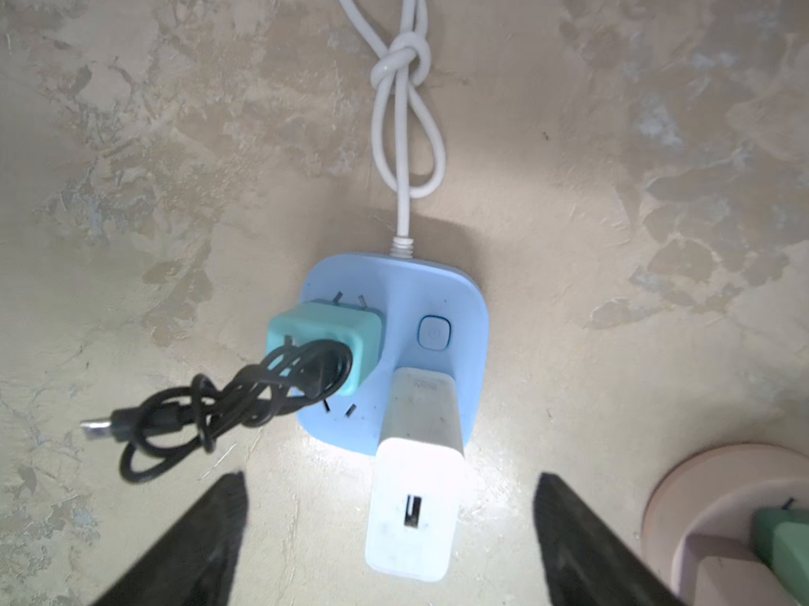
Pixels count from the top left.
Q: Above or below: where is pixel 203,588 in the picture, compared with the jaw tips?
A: below
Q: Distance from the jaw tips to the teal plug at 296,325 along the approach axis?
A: about 6.6 cm
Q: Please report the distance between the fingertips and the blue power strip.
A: about 10.3 cm
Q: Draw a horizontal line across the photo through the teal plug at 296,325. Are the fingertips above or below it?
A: below
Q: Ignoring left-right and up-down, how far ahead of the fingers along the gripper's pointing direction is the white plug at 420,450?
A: about 3.4 cm
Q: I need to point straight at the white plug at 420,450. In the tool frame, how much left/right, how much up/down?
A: 1.0 cm to the right and 2.0 cm down
